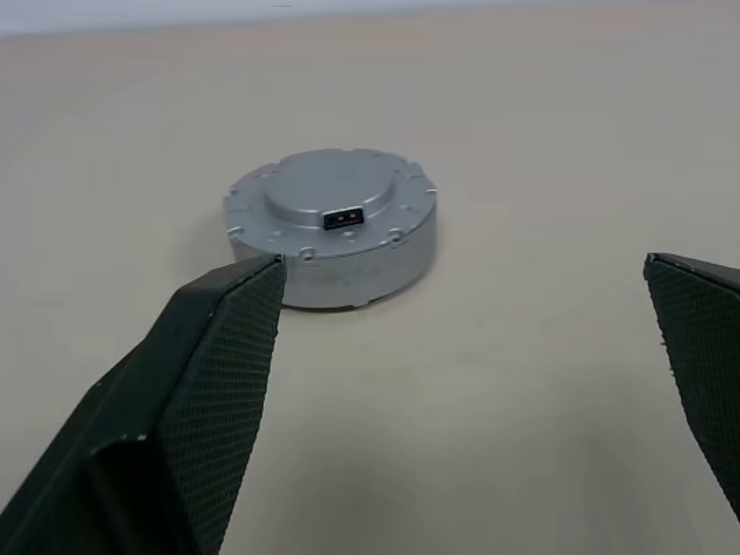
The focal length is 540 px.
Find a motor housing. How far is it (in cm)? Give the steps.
Pixel: (328, 230)
Opposite edges: (227, 232), (435, 225)
Span in the image = sqrt((435 - 227)^2 + (232 - 225)^2) = 208 px
Physical span: about 8.1 cm
Depth = focal length * physical span / span in the image = 540 * 8.1 / 208 = 21.0 cm
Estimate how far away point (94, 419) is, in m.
0.057
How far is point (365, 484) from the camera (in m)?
0.123
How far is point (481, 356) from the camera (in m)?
0.182
